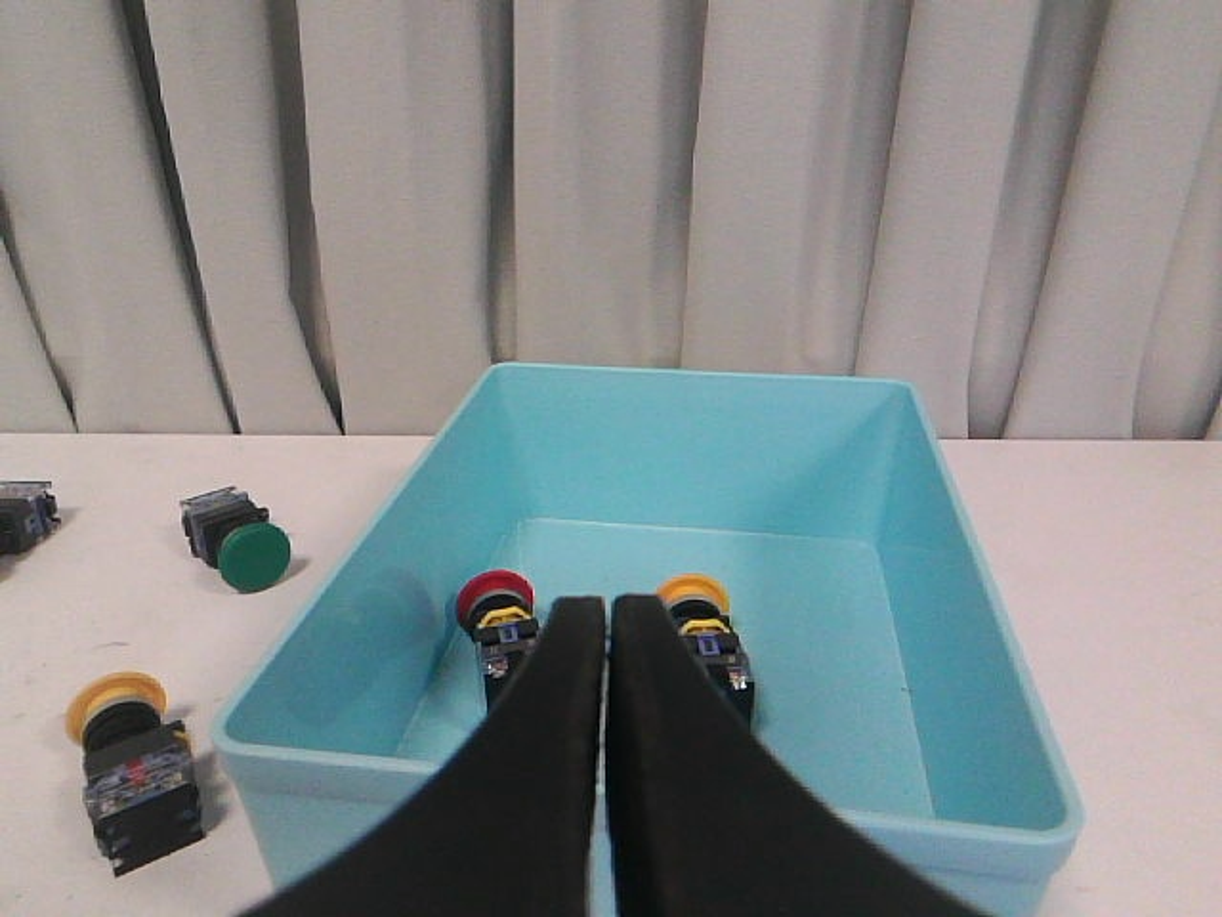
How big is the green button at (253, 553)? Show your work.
Physical span ≈ 3.7 cm
Endpoints: (244, 526), (264, 587)
Span in pixels = √((264 - 244)² + (587 - 526)²) = 64 px
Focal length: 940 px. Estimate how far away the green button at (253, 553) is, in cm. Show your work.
Depth = focal length · physical span / span in pixels = 940 · 3.7 / 64 = 54.3 cm
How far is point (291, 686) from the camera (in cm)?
30.8
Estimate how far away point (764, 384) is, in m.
0.517
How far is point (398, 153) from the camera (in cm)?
58.1
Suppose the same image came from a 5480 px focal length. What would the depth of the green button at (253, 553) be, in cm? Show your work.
Depth = focal length · physical span / span in pixels = 5480 · 3.7 / 64 = 316.8 cm
